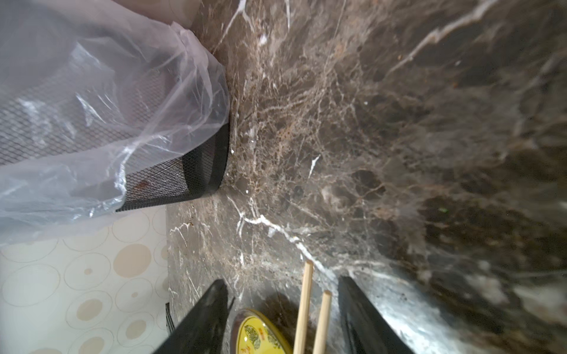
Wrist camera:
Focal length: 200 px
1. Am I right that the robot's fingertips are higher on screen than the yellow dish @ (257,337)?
yes
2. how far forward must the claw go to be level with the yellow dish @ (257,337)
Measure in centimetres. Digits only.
4.1
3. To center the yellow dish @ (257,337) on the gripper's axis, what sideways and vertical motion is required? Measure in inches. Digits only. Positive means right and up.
-1.0, -4.9
